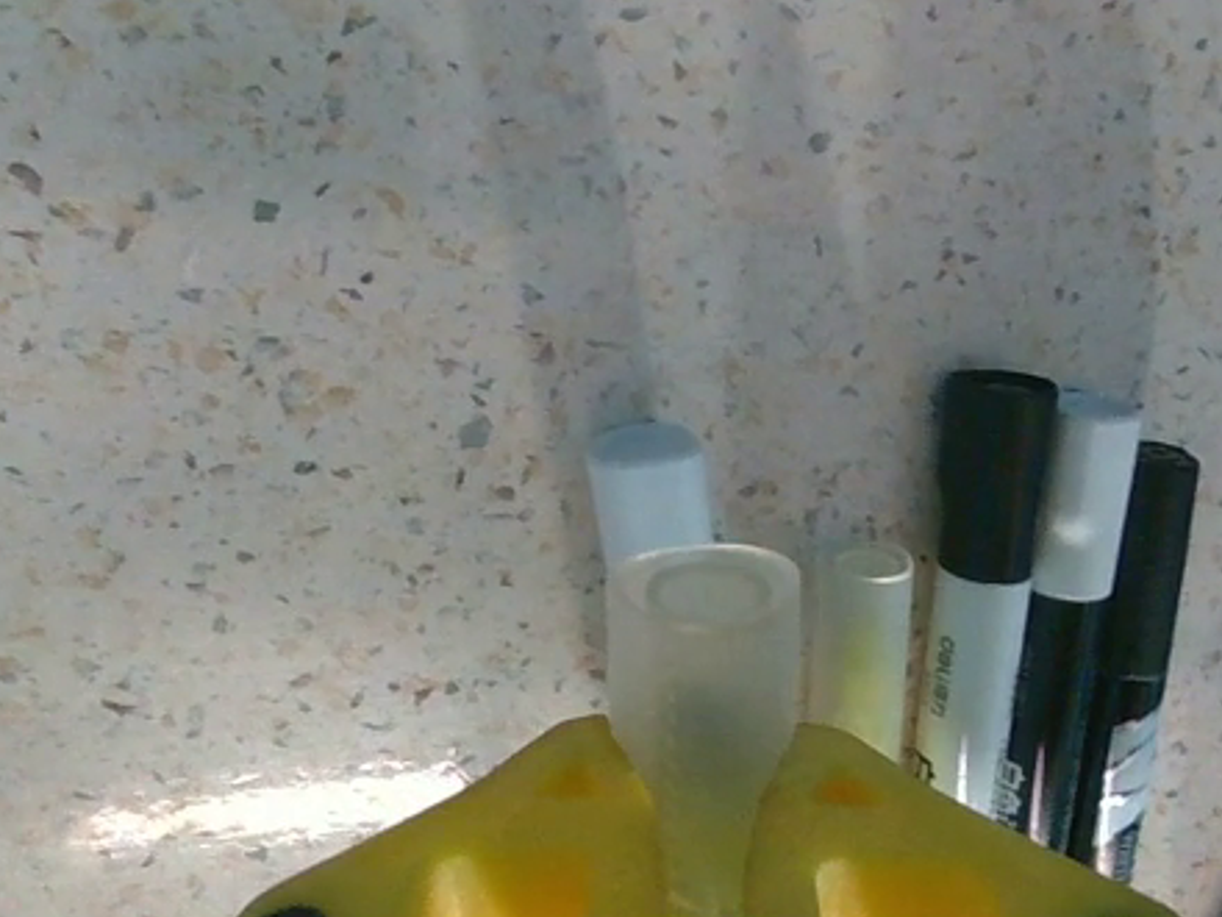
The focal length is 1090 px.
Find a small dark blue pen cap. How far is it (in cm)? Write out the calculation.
Pixel: (995, 445)
Edge pixels: (940, 476), (1042, 476)
Span in pixels = 1042 - 940 = 102 px
Real span ≈ 1.5 cm
Distance from the camera = focal length · real span / span in pixels = 1090 · 1.5 / 102 = 16.0 cm
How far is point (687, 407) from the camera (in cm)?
15.7
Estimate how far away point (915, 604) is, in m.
0.181
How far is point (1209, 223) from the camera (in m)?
0.179
